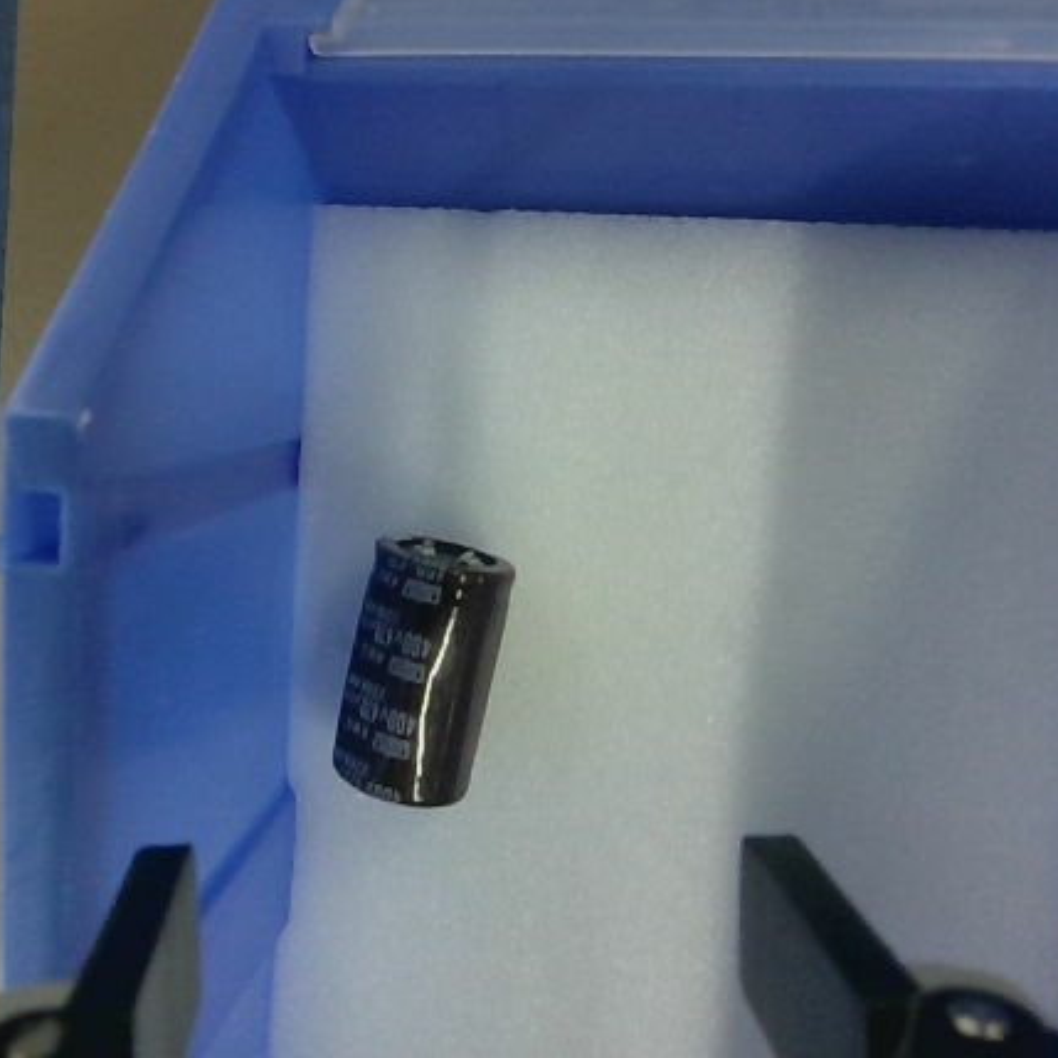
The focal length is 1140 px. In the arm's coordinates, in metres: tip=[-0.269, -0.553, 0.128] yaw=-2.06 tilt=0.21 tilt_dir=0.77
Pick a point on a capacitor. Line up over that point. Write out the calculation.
Capacitor: at (430, 627)
Spot straight below the gripper: (525, 707)
Error right in the image: about -0.016 m
Error up in the image: about 0.024 m
Image right, in the arm's axes = (cos(yaw), sin(yaw)) = (cos(-2.06), sin(-2.06)) = (-0.470, -0.883)
Image up, in the arm's axes = (-sin(yaw), cos(yaw)) = (0.883, -0.470)
Move = error right * image right + error up * image up = -0.016 * (-0.470, -0.883) + 0.024 * (0.883, -0.470) = (0.029, 0.003) m
Goal = tip + move = (-0.269, -0.553) + (0.029, 0.003) = (-0.240, -0.550) m
Distance to move = sqrt(0.029^2 + 0.003^2) = 0.029 m
Lined up before moving (within 0.02 m)? 0.029 >= 0.02, so no
